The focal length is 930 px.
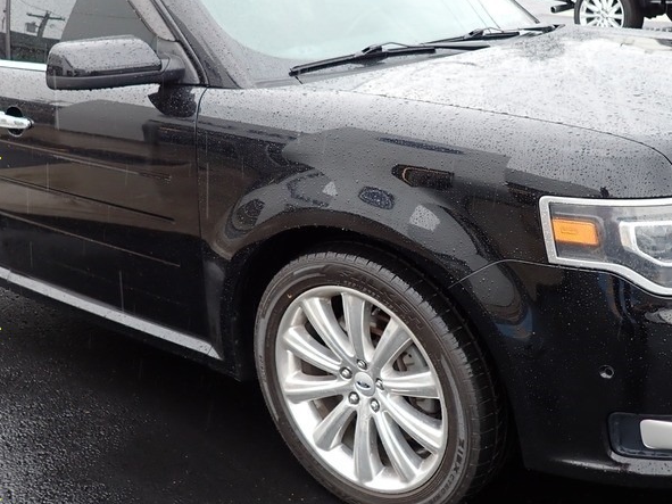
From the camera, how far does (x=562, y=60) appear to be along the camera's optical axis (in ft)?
9.94

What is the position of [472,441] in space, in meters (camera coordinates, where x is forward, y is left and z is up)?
(2.46, -0.36, -0.49)

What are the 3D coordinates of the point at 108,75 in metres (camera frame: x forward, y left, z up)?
(2.77, 0.68, 0.53)

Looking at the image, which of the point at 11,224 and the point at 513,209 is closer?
the point at 513,209

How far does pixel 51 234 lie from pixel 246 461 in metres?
1.14

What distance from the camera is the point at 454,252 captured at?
233cm

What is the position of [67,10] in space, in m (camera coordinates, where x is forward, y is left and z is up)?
(3.31, 0.96, 0.87)

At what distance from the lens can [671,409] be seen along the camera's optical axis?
87.5 inches

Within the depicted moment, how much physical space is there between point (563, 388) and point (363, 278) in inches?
23.4

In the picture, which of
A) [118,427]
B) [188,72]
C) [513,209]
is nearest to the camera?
[513,209]

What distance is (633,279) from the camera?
2.15 metres

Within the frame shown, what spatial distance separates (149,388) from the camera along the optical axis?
3.73 metres

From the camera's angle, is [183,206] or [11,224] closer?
[183,206]

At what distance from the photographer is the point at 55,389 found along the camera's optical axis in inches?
149

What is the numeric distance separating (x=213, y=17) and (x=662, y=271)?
1.63m

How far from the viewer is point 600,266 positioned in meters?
2.16

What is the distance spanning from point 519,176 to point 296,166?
68 centimetres

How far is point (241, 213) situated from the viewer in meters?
2.77

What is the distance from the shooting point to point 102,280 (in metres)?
3.38

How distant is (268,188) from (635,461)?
1218 mm

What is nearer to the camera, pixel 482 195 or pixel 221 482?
pixel 482 195

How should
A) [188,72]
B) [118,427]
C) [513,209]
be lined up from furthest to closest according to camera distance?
1. [118,427]
2. [188,72]
3. [513,209]

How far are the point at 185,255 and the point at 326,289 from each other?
596 mm
